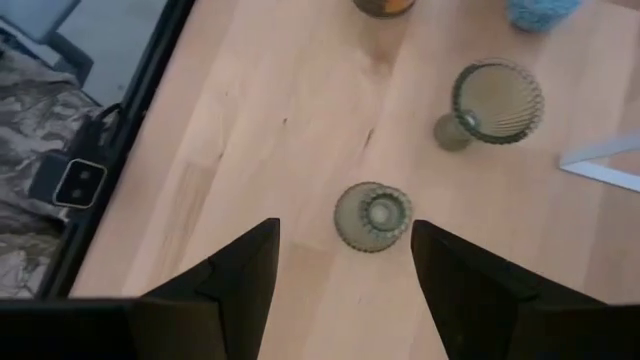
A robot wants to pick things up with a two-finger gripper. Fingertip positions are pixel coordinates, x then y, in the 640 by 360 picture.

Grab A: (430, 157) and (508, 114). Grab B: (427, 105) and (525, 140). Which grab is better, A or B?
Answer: B

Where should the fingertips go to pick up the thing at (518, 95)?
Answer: [[444, 74], [513, 156]]

